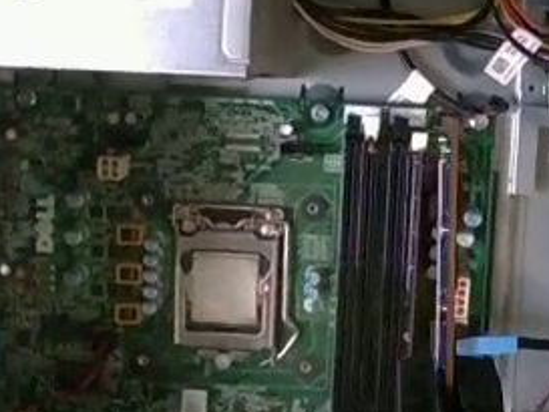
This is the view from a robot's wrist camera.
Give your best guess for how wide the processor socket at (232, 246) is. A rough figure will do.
5 centimeters

